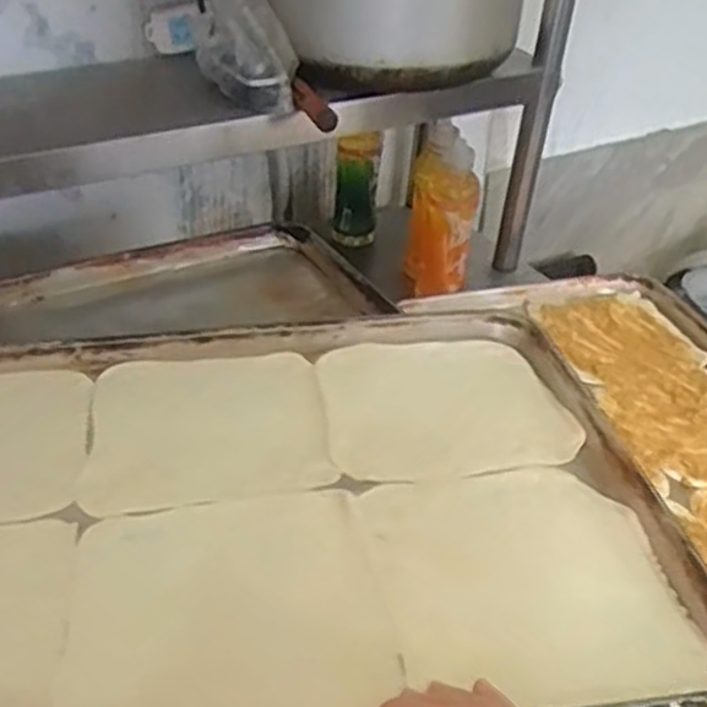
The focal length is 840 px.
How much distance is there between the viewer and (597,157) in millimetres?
1733

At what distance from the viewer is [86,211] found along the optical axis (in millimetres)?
1200

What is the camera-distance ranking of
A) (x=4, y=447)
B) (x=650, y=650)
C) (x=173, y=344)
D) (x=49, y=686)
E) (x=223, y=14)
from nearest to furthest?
(x=49, y=686), (x=650, y=650), (x=4, y=447), (x=173, y=344), (x=223, y=14)

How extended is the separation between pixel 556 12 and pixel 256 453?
78.3 cm

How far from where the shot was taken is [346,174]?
1.311 metres

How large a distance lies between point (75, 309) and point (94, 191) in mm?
359

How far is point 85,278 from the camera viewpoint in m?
0.883

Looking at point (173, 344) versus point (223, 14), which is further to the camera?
point (223, 14)

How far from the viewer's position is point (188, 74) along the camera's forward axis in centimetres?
112.8

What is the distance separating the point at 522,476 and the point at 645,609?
13.7 centimetres

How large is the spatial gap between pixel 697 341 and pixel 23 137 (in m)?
0.874

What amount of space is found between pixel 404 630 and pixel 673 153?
1595 mm

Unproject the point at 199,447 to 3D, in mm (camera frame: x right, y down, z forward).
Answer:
(-122, 74, 645)

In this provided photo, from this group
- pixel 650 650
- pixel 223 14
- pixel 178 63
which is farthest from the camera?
pixel 178 63

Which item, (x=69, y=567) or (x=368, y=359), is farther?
(x=368, y=359)

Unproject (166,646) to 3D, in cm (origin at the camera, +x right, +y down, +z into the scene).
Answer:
(-11.4, 17.8, 49.0)

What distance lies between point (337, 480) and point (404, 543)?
0.075 m

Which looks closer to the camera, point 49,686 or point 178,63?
point 49,686

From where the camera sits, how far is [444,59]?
3.354 feet

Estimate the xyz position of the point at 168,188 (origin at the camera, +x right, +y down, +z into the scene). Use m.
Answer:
(-0.282, -0.249, 1.269)

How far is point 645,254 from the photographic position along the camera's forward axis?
6.382 feet

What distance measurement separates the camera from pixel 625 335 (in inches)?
46.13

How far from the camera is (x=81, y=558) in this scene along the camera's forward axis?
0.543m
